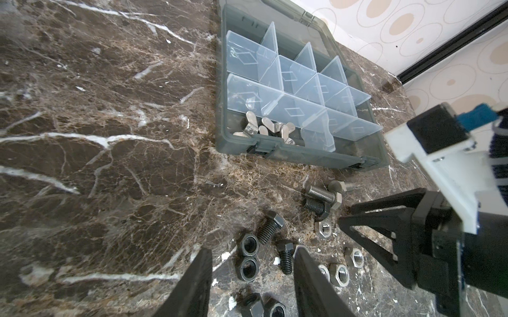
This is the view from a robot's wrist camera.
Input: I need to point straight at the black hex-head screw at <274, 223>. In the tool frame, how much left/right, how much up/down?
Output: right 1.0 inches, down 2.6 inches
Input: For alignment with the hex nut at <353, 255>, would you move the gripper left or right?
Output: right
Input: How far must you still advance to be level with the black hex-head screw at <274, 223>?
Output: ~3.4 inches
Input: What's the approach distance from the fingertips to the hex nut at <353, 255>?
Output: ~3.9 inches
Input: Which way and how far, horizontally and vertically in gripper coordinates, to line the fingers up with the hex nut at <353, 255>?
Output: right 5.5 inches, down 5.4 inches
